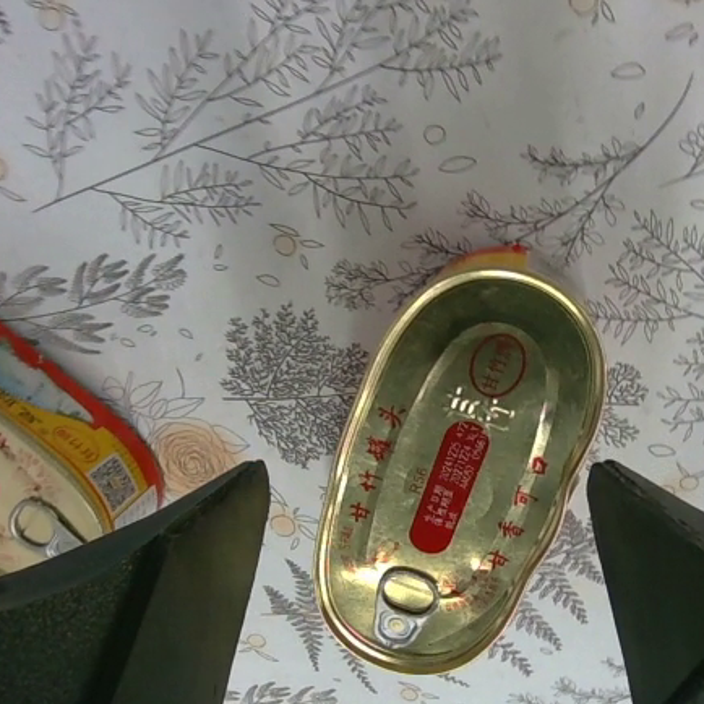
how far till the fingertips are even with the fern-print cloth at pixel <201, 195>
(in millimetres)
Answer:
107 millimetres
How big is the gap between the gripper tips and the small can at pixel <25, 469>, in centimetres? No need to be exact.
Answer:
16 centimetres
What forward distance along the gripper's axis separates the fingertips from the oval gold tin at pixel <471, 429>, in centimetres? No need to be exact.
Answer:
3 centimetres
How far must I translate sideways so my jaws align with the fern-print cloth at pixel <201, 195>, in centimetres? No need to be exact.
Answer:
8 centimetres left
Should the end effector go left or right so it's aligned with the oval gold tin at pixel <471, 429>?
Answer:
right
